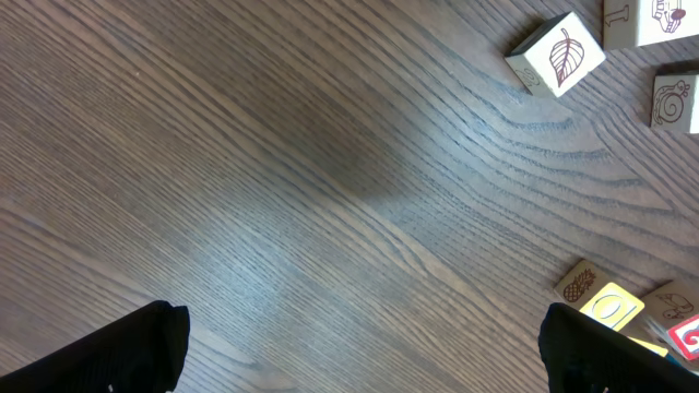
> I need to line up with the wooden cube at (552, 60). How far sideways? Reply in plain English.
The arm's lateral step to align the jaws with the wooden cube at (552, 60) is 0.102 meters right.
> To reach the snail cube at (675, 96), how far do I go left or right, up or down, forward or back? Reply in plain English.
Reaching the snail cube at (675, 96) means the fingers travel 0.176 meters right, 0.038 meters up and 0.125 meters forward.
> My fingers vs the number block at (671, 316): how far apart, left to right? Reply in plain English.
The arm's lateral step to align the jaws with the number block at (671, 316) is 0.205 meters right.
> how far forward along the tool axis is the wooden cube at (552, 60) relative to the finger tips
Reply in plain English.
The gripper's remaining advance to be level with the wooden cube at (552, 60) is 0.120 meters.
